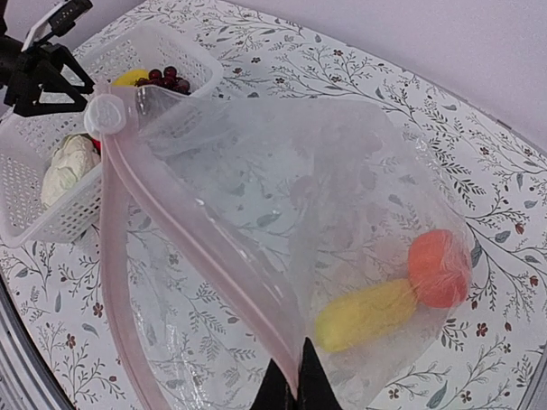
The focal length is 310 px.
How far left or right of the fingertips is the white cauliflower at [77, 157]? Left 262 millimetres
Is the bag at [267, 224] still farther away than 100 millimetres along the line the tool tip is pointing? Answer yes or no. Yes
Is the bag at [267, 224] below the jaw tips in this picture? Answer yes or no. No
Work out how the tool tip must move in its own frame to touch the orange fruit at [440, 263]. Right 144 millimetres, down 89 millimetres, forward 149 millimetres
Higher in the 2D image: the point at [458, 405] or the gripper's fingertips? The gripper's fingertips
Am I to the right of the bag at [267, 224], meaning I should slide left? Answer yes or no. Yes
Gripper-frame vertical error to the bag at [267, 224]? Down 98 millimetres
